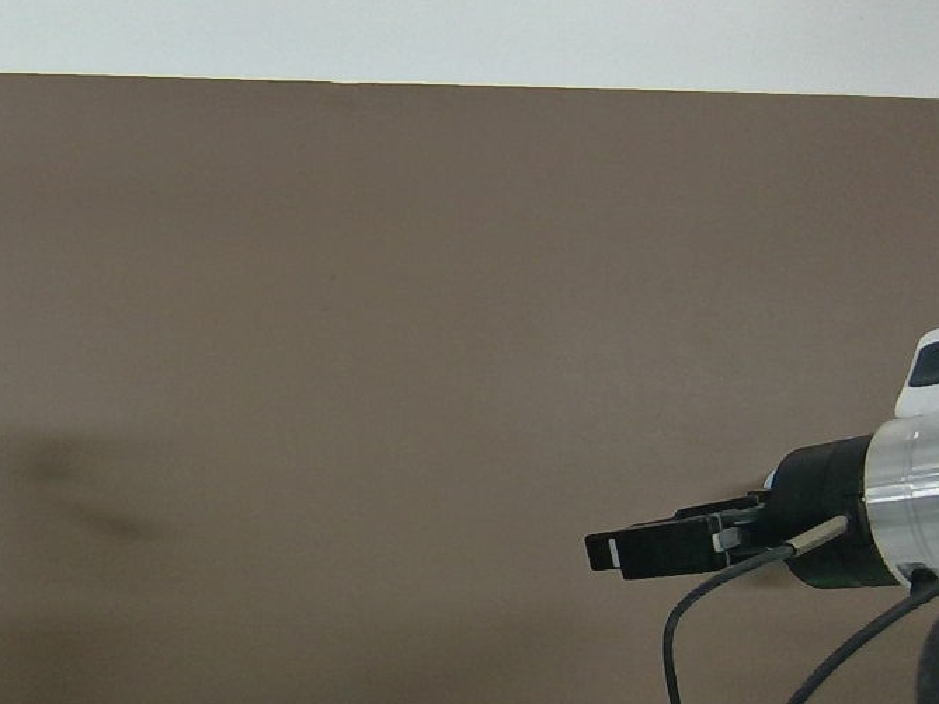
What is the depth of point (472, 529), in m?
0.875
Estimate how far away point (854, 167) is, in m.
0.931
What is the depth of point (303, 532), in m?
0.875
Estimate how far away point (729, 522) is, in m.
0.506
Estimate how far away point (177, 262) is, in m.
0.907
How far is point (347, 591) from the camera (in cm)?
86.1
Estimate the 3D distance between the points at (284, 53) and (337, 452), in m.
0.395
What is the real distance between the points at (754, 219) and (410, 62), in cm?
36.5
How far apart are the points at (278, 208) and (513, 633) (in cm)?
45.4
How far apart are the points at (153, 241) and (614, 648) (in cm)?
56.7
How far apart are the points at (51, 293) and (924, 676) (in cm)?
76.4
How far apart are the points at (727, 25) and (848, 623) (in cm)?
58.3
